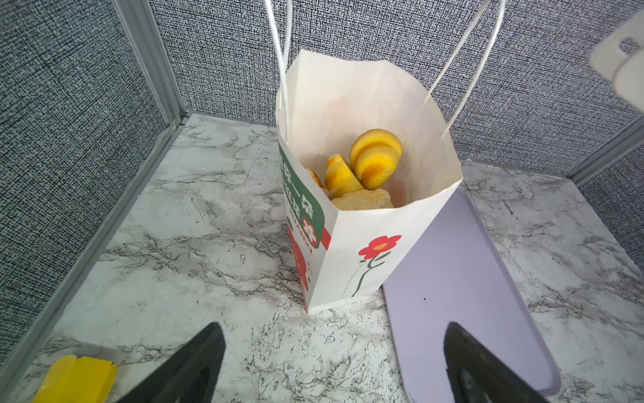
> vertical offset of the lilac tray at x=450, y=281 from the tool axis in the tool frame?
21.4 centimetres down
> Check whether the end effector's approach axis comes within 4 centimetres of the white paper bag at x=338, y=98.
No
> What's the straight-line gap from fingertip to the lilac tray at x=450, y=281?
About 39.4 centimetres
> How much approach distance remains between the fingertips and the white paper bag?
About 25.9 centimetres
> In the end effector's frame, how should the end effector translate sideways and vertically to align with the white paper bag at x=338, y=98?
1.3 centimetres right / 7.2 centimetres up
